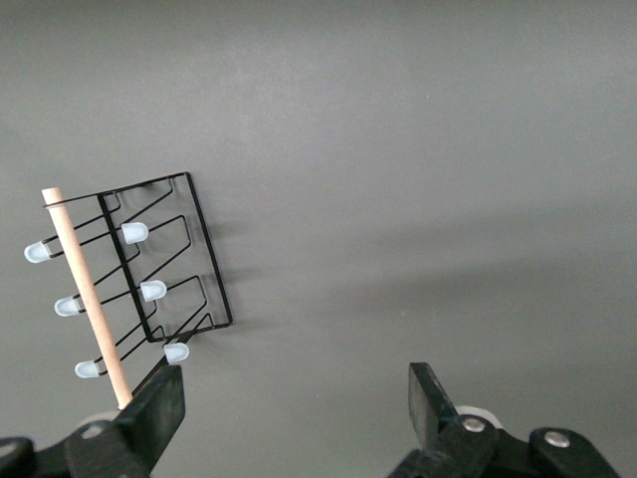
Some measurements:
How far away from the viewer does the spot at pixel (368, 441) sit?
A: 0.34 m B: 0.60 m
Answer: B
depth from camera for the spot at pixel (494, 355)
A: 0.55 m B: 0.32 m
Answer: A
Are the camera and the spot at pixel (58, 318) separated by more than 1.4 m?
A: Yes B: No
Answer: B
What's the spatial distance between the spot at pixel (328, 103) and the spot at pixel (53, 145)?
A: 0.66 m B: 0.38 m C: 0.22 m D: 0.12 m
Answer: B
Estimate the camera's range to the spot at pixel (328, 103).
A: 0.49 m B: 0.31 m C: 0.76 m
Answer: A
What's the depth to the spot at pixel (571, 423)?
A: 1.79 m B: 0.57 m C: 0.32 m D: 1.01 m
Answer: B
